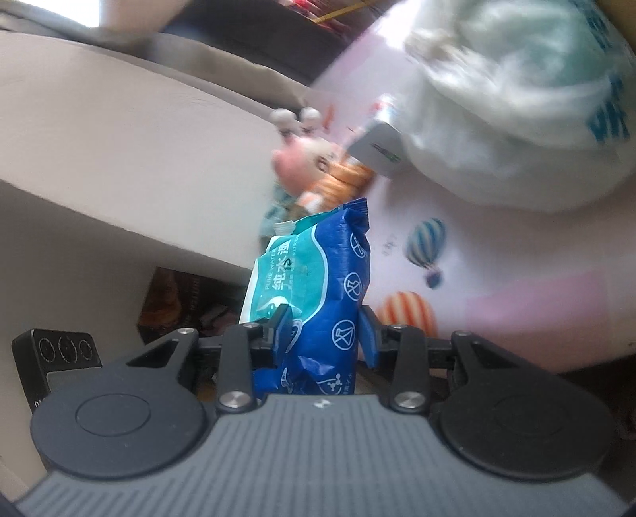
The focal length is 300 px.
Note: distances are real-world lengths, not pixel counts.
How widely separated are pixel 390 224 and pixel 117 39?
618 millimetres

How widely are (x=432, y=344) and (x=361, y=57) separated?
569 mm

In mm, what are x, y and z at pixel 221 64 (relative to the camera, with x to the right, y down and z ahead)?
(-192, -347, 451)

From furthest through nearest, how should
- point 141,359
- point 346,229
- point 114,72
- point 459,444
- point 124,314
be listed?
1. point 124,314
2. point 114,72
3. point 346,229
4. point 141,359
5. point 459,444

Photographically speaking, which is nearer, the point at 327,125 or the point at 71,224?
the point at 71,224

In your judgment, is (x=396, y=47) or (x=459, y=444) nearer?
(x=459, y=444)

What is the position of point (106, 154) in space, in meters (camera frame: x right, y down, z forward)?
(-0.346, -0.152, 0.360)

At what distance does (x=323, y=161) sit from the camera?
33.9cm

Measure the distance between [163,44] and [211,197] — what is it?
333 mm

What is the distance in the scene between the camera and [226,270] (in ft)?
1.63

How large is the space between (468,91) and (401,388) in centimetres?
15.3

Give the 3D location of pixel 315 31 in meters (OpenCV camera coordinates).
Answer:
(-0.026, -0.678, 0.737)

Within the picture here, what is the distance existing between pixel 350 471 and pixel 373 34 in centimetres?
63.8

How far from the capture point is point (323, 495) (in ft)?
0.12

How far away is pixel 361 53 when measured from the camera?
48.7 centimetres

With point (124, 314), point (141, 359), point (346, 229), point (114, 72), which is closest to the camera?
point (141, 359)

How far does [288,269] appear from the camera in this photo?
0.497 ft

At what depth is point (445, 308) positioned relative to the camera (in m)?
0.24

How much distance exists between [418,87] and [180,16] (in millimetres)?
609

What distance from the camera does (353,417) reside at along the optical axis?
2.15 inches

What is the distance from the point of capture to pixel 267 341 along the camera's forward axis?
9.6 centimetres

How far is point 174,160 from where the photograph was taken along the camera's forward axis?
415mm

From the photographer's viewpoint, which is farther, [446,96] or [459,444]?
[446,96]
